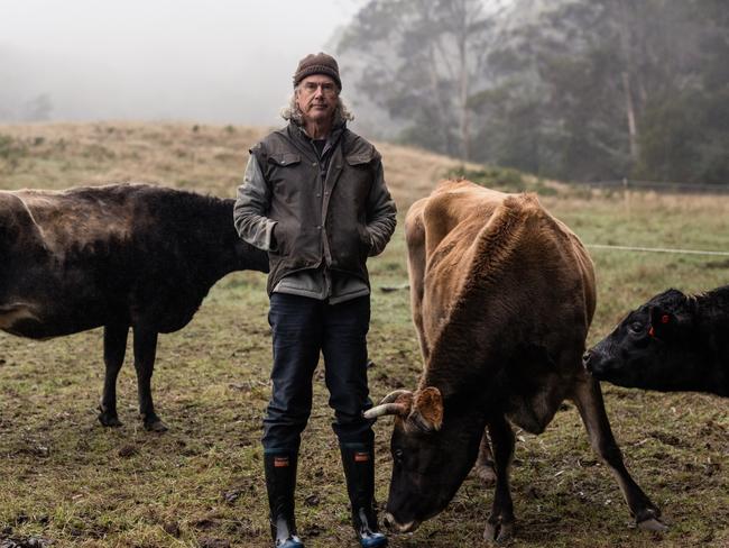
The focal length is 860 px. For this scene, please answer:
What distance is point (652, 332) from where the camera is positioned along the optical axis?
16.4 ft

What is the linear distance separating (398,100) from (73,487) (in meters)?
46.3

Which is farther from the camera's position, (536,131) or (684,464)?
(536,131)

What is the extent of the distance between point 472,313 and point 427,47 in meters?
49.6

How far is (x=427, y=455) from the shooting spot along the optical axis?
14.8ft

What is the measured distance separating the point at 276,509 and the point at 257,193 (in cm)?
173

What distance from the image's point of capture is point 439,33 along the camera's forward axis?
51062 millimetres

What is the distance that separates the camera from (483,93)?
4519 centimetres

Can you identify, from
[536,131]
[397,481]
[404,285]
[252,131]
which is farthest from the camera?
[536,131]

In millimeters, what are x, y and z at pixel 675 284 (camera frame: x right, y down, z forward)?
(4488, 154, 12398)

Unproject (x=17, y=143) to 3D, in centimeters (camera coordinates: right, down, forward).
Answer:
(-1103, -415, 2731)

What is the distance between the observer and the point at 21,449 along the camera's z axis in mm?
6430

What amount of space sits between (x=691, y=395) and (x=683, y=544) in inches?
117

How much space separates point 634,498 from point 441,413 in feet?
4.49

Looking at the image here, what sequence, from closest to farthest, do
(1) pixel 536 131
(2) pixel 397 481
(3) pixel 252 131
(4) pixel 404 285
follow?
(2) pixel 397 481 < (4) pixel 404 285 < (3) pixel 252 131 < (1) pixel 536 131

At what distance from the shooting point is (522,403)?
15.9ft

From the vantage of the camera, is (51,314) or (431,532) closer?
(431,532)

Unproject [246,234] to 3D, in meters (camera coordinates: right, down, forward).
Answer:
(-0.65, -0.22, 4.72)

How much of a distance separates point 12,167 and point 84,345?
1483 cm

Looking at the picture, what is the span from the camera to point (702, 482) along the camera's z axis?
18.0ft

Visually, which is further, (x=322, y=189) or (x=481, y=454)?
(x=481, y=454)

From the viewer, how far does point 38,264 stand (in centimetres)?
658

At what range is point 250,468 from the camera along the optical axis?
6.07m
